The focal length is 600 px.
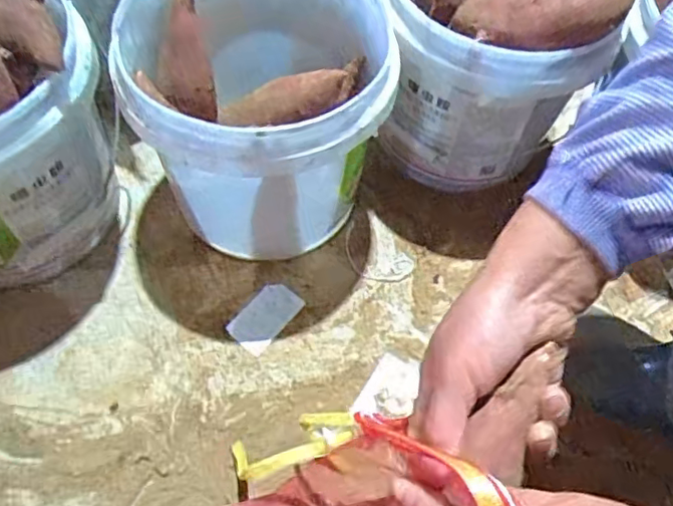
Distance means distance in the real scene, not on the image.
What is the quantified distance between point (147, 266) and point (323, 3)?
0.929ft

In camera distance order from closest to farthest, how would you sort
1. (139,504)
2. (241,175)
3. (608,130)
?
(608,130) → (241,175) → (139,504)

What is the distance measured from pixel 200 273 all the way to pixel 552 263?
33.9 centimetres

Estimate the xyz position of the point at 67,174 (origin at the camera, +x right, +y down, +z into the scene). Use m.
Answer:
(-0.204, -0.060, 0.460)

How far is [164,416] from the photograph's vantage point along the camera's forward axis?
485mm

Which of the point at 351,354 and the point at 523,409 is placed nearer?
the point at 523,409

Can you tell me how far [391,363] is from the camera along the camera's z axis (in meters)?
0.505

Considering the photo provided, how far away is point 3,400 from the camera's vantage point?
1.597 feet

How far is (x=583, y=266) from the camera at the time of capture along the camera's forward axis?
310 millimetres

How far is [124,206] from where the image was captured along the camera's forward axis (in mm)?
576

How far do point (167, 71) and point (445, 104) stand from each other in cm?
23.1

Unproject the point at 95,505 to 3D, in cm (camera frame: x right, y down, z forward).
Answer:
(-17.4, 18.2, 45.1)

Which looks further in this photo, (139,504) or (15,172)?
(139,504)

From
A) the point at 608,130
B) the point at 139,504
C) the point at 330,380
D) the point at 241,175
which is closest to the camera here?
the point at 608,130

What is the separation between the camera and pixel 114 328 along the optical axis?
0.520 metres

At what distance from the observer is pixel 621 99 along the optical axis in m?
0.295

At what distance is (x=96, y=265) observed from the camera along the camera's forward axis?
0.546 meters

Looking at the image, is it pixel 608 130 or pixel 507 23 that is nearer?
pixel 608 130

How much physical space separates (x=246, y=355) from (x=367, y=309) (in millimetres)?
112

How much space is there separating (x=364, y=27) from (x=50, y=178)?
0.886 feet

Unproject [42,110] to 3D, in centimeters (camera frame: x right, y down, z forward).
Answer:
(-19.3, -9.3, 39.5)

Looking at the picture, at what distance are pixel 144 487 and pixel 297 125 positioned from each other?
0.288 meters

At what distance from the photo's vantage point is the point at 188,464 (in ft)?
1.534
